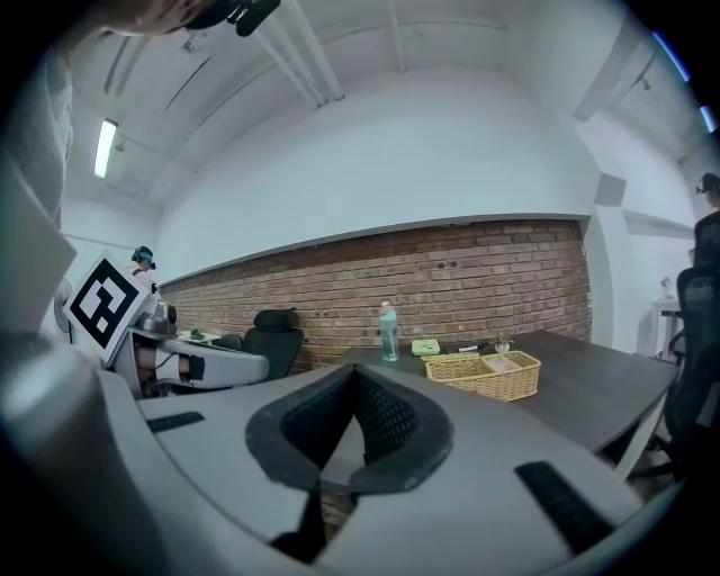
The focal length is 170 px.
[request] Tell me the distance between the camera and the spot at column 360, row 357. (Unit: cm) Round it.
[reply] Close to 82 centimeters.
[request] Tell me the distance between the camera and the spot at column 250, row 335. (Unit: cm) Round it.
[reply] Roughly 106 centimeters from the viewpoint.
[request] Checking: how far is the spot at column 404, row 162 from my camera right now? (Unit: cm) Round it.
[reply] Maybe 86 centimeters.
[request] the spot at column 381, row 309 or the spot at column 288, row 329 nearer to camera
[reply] I'd say the spot at column 381, row 309.
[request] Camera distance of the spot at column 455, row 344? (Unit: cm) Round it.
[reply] About 82 centimeters.
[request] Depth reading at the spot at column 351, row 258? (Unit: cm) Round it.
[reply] That's 106 centimeters.
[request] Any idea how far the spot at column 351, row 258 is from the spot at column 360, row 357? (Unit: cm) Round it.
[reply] Best guess: 59 centimeters.
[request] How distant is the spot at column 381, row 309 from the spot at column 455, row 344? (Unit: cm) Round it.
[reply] 47 centimeters
